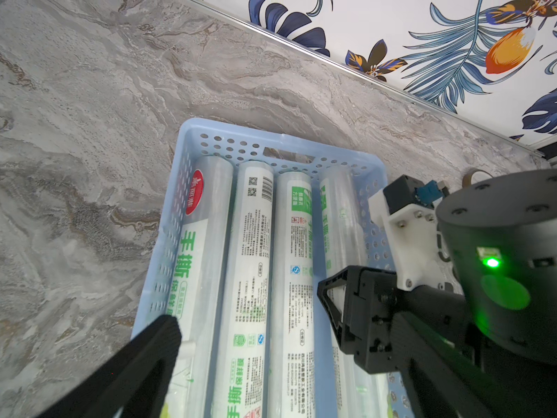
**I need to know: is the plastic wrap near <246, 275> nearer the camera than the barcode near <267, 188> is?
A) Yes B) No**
A)

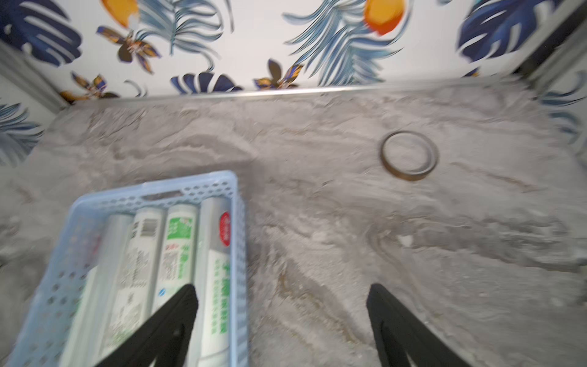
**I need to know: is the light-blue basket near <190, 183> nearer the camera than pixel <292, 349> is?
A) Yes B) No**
B)

